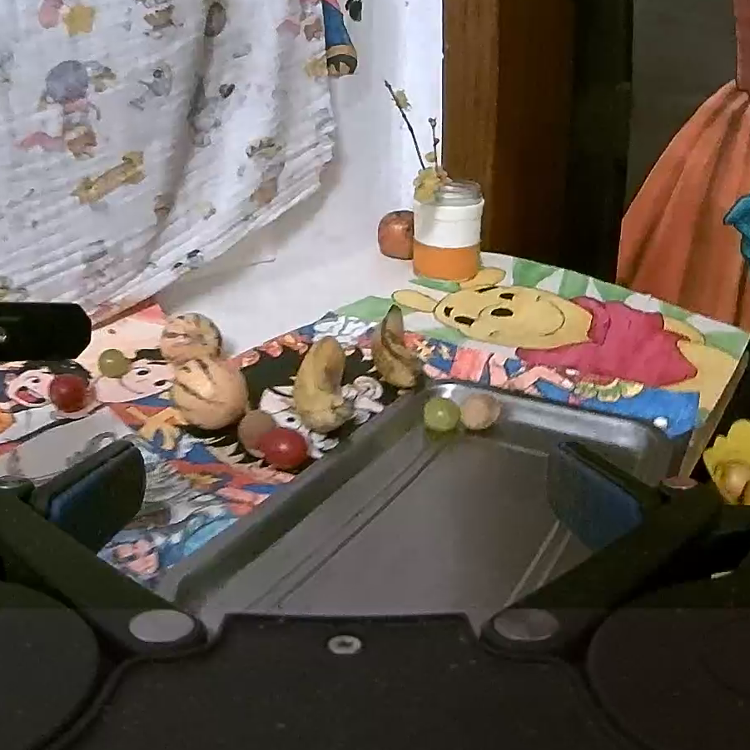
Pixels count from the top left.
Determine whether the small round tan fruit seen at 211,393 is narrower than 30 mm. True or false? false
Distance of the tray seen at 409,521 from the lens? around 355 mm
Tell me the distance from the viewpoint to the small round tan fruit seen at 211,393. around 425 mm
